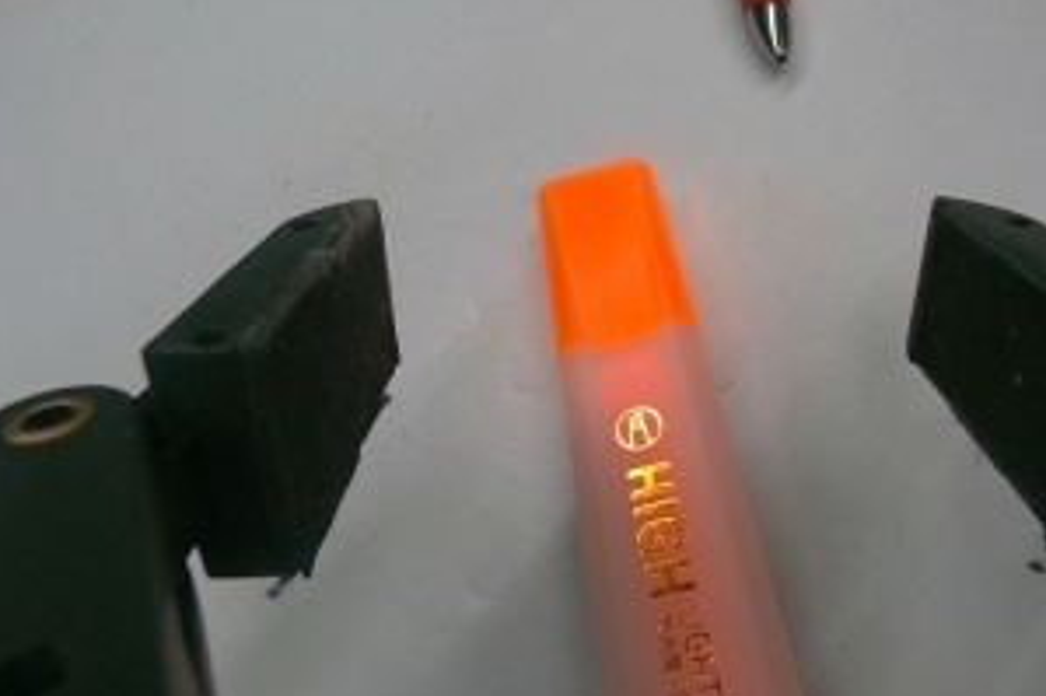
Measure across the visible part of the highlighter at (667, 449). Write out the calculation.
Actual size: about 2.3 cm
Edge pixels: (575, 472), (725, 435)
Size in the image = sqrt((725 - 575)^2 + (472 - 435)^2) = 154 px
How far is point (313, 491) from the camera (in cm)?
8.1
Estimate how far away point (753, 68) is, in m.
0.17
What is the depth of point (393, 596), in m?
0.12
